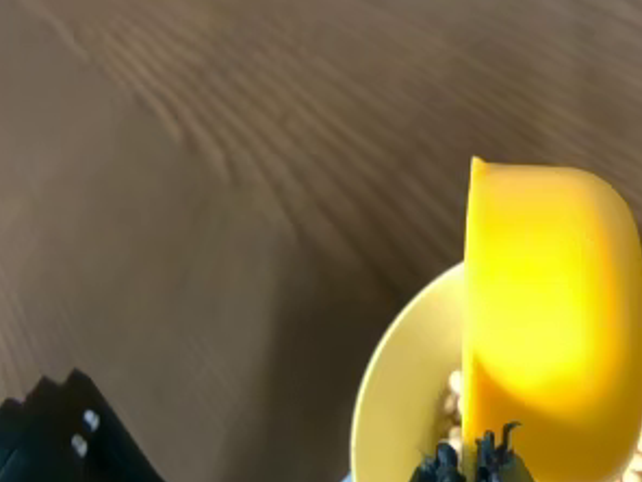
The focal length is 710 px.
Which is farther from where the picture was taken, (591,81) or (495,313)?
(591,81)

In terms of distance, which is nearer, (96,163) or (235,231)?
(235,231)

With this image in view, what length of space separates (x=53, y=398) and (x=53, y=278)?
0.918 feet

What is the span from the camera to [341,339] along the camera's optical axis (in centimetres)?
34.5

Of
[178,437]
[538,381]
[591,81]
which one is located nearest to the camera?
[538,381]

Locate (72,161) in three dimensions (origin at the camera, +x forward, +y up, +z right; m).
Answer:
(0.532, 0.055, -0.169)

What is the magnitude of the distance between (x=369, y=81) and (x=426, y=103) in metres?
0.04

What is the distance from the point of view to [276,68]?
46.2cm

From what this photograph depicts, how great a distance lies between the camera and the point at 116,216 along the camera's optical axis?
1.571 feet

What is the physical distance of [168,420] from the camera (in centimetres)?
38.1

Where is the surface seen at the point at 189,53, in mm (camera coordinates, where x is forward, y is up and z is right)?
(518, 130, -88)

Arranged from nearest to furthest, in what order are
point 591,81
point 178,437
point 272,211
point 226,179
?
point 591,81
point 178,437
point 272,211
point 226,179

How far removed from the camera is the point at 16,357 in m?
0.47

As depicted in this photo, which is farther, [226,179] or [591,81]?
[226,179]

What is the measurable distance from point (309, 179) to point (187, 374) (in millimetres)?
124

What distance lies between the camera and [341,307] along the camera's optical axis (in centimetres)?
35.4

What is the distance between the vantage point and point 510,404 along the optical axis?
0.347ft

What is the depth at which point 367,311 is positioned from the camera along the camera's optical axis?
0.34 metres

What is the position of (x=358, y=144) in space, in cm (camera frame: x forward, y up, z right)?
(39.6, 5.4, 2.2)

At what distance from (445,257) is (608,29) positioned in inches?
5.69

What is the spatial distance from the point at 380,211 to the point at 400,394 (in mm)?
145

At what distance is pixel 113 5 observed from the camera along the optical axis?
60.2cm

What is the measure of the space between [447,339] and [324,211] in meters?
0.16
